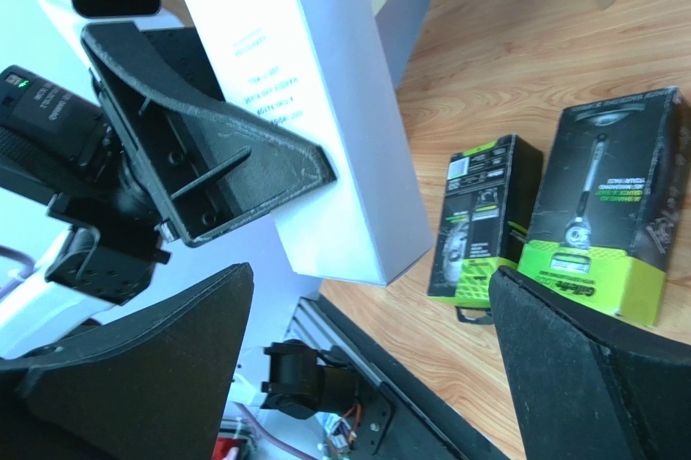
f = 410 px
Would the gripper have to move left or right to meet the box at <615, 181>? Right!
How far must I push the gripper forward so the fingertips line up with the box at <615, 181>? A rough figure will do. Close to 16 centimetres.
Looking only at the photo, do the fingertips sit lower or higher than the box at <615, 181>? In the photo, the fingertips appear lower than the box at <615, 181>.
